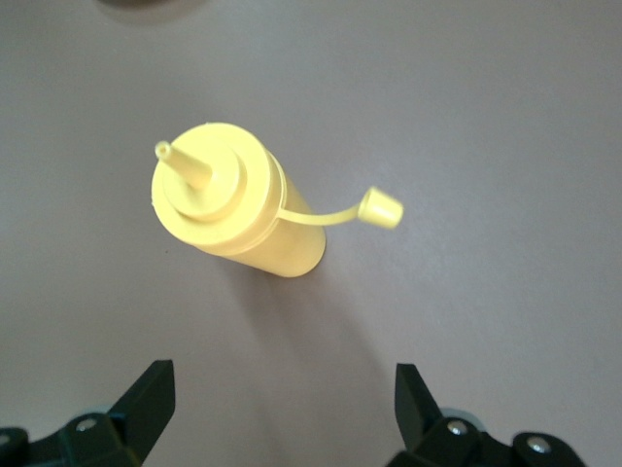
How far in the gripper's pointing direction does the yellow squeeze bottle lie beyond the fingertips?
Answer: 1.0 centimetres
Do you need to move left to be aligned with the yellow squeeze bottle? Yes or no?
Answer: Yes
What vertical jog, in the gripper frame, puts the fingertips in line with the yellow squeeze bottle?
Answer: Up: 7.7 centimetres
